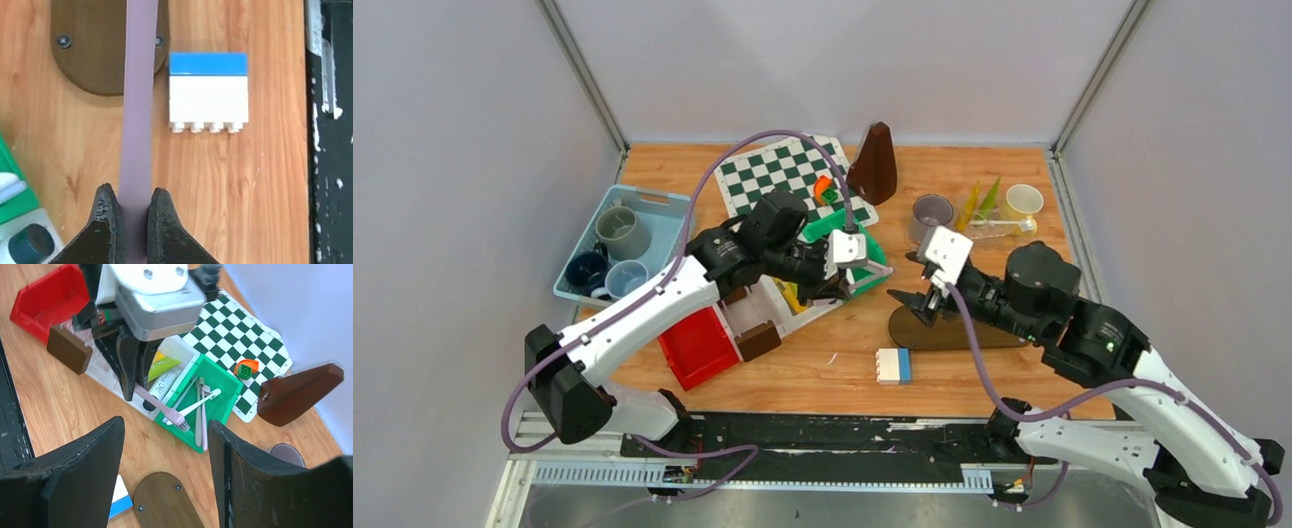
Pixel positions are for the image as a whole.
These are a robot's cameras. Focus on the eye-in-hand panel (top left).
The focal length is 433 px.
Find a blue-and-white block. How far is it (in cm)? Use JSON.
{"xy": [207, 90], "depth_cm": 35.2}
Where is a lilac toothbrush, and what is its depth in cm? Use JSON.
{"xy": [140, 72], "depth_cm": 9.9}
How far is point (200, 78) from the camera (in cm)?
35.3
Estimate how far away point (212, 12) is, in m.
0.394
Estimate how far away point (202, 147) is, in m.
0.377
